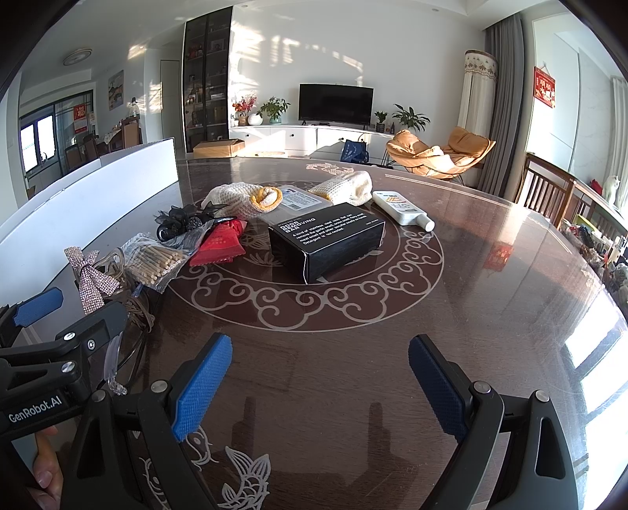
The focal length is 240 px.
**With a depth crop keeping only points farther than some threshold, which of the red pouch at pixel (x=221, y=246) or the white bottle at pixel (x=402, y=209) could be kept while the other is removed?**
the white bottle

**If the red pouch were exchanged with the white bottle at pixel (x=402, y=209), would the red pouch have to travel leftward in the camera's view?**
no

**If the gripper were directly over the white bottle at pixel (x=402, y=209) but should be over the red pouch, which way should it shift to correct the error, right or left?**
left

**To touch the white bottle at pixel (x=402, y=209), would the camera have to travel farther than the red pouch is from it?**
yes

